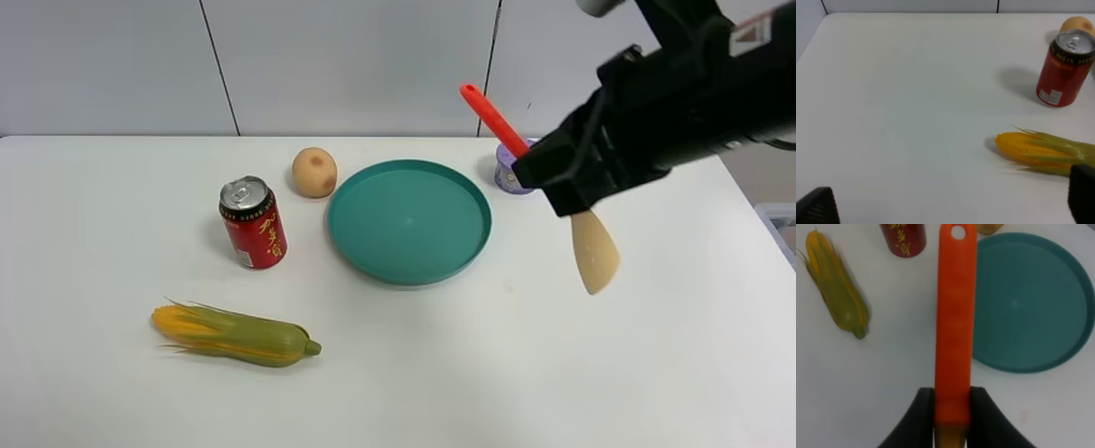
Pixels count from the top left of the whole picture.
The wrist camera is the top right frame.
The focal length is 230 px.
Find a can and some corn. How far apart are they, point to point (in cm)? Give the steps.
Can: at (1066, 69), depth: about 34.2 cm
Corn: at (1039, 149), depth: about 31.8 cm
Gap across the image: about 12.2 cm
Depth gap = 34.2 - 31.8 = 2.4 cm
Distance = sqrt(gap across the image^2 + depth gap^2) = sqrt(12.2^2 + 2.4^2) = 12.4 cm
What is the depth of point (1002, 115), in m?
0.396
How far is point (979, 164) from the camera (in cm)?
34.1
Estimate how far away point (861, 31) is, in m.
0.573
